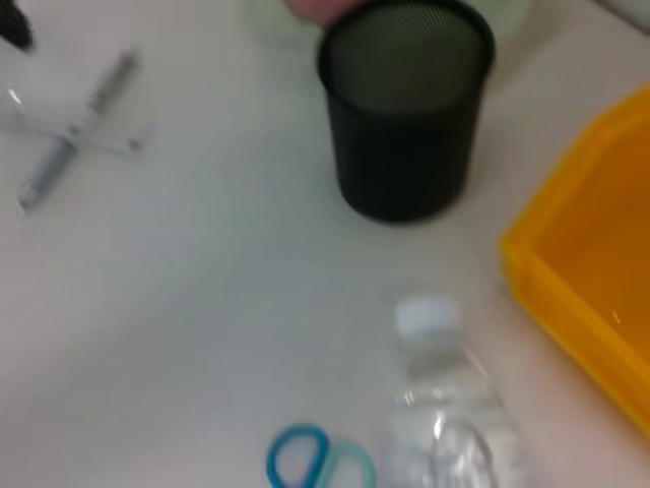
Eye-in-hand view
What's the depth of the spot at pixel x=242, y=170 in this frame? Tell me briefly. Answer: 0.390 m or so.
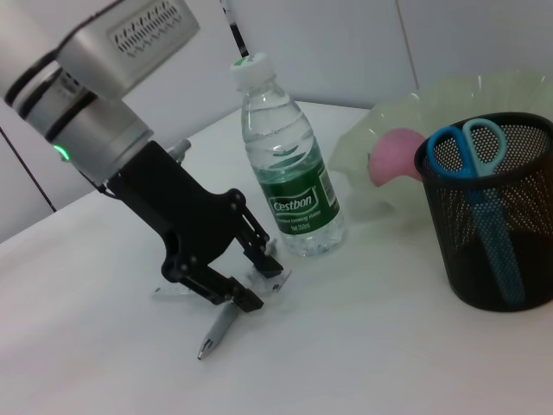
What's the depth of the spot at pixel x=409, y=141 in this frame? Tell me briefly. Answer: 0.471 m or so.
